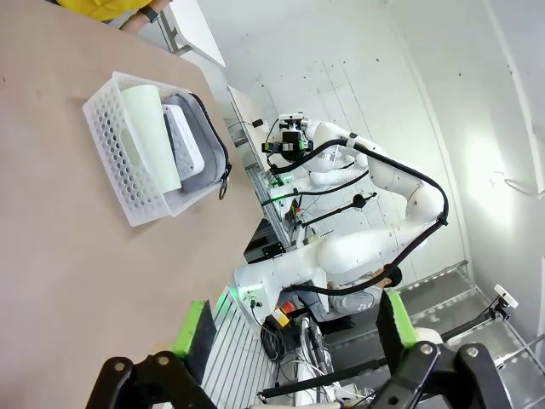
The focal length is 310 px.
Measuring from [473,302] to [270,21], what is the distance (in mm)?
4210

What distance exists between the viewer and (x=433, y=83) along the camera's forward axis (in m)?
2.912

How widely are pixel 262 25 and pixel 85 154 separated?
337.2 centimetres

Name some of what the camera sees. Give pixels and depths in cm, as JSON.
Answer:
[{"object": "basket", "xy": [128, 175], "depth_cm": 37.9}]

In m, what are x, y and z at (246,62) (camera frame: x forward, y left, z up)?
(3.283, 0.302, 1.691)

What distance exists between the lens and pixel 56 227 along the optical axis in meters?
0.272

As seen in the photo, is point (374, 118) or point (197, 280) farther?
point (374, 118)

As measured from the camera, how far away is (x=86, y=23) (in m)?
0.406

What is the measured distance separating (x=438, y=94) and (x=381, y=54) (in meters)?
0.793

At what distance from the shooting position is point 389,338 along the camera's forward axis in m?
0.110

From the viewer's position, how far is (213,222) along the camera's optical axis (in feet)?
2.221

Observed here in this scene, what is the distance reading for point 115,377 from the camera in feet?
0.261

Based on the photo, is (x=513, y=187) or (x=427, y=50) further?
(x=427, y=50)

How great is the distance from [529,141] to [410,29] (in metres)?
1.840

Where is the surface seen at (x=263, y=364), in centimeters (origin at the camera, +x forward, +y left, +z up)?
(95.7, 3.1, -52.5)

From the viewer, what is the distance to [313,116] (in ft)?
11.077

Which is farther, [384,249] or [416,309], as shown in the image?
[416,309]

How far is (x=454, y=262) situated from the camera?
12.039 feet
